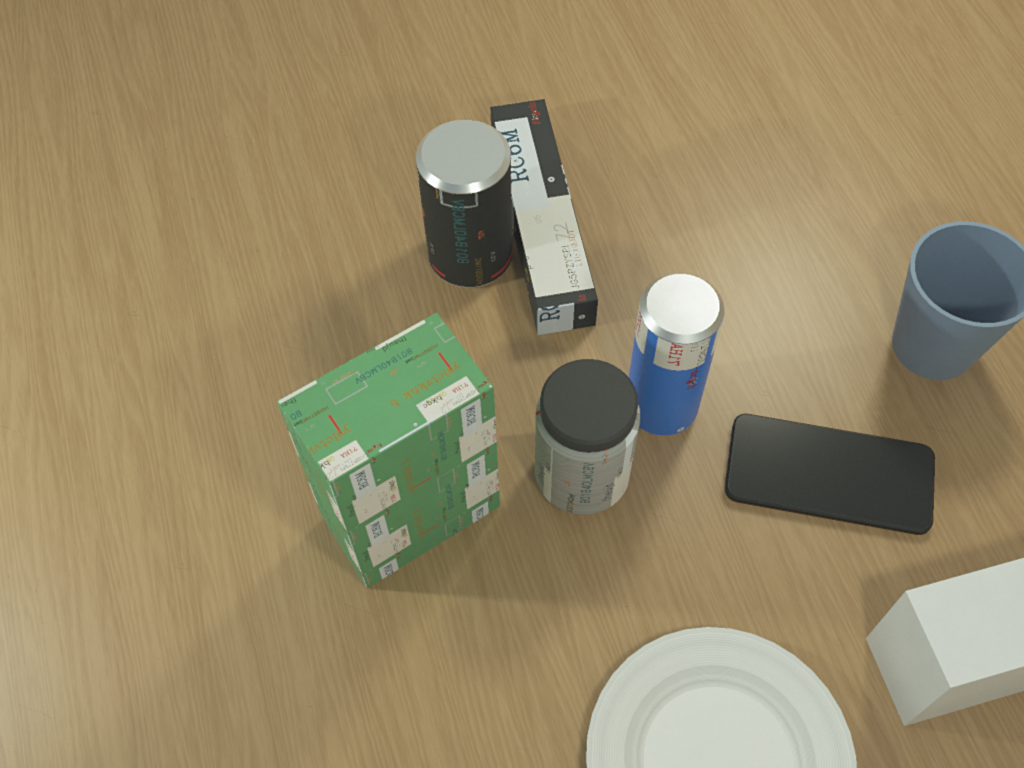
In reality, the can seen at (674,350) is 5.1 cm wide.
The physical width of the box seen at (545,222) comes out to 4.8 cm.
